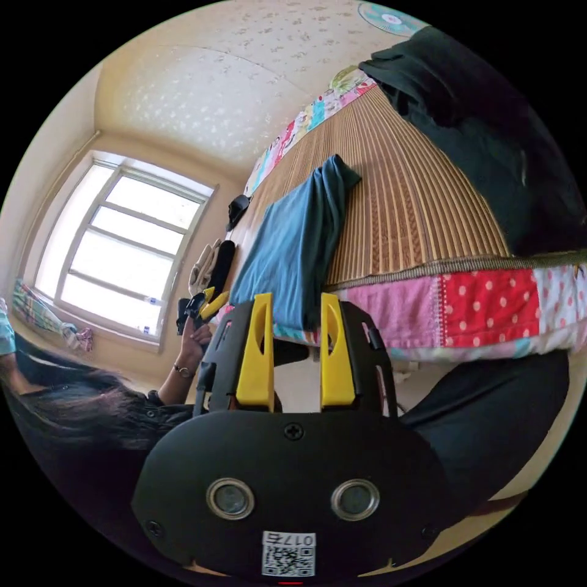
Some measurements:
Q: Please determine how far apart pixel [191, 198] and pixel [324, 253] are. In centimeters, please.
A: Straight line: 206.0 cm.
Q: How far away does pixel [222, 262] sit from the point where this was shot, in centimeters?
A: 79.2 cm, roughly.
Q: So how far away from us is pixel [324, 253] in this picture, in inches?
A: 10.0 in, roughly.
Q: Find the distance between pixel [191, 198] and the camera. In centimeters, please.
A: I'd estimate 152.9 cm.
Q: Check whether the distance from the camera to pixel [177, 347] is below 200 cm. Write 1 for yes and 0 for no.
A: 1
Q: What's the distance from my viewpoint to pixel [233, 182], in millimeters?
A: Looks like 1636 mm.
